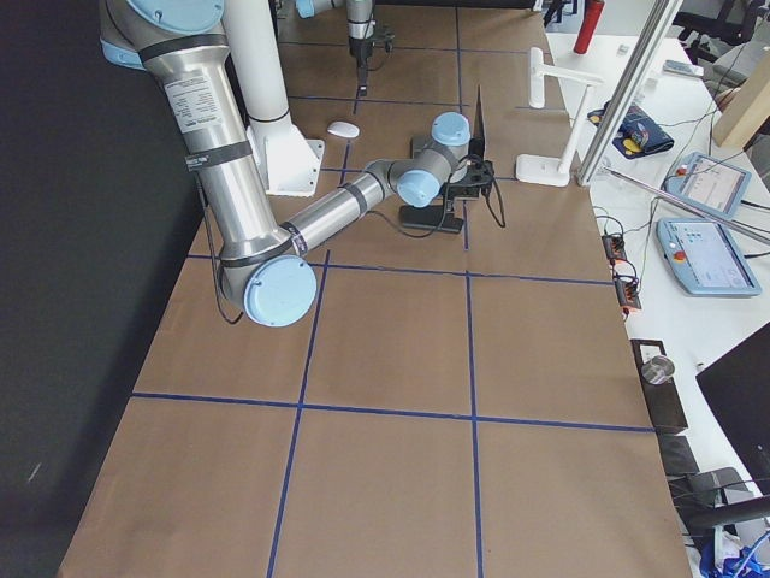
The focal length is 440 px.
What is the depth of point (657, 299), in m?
1.316
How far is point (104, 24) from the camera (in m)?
0.636
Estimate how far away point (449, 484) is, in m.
0.930
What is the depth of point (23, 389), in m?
0.829
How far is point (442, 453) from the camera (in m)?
0.965
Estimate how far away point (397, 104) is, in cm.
170.4
